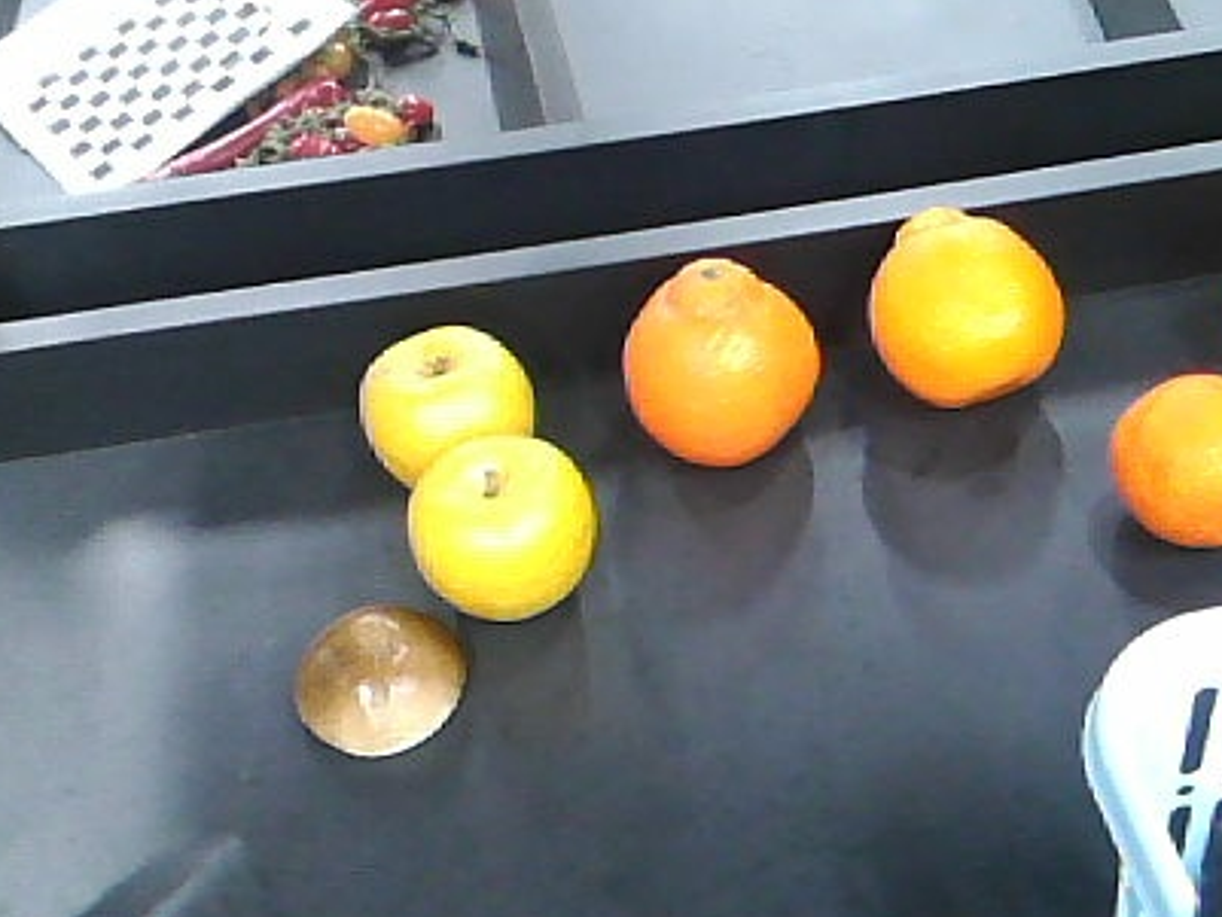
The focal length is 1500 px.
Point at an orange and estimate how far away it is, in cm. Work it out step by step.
Location: (964, 306)
Edges: (917, 215), (1006, 392)
Apparent size = √((1006 - 917)² + (392 - 215)²) = 198 px
Physical size ≈ 9.5 cm
Depth = focal length × physical size / apparent size = 1500 × 9.5 / 198 = 72.0 cm
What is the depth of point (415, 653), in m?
0.639
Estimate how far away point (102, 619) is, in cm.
69.1
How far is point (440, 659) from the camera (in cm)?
64.2
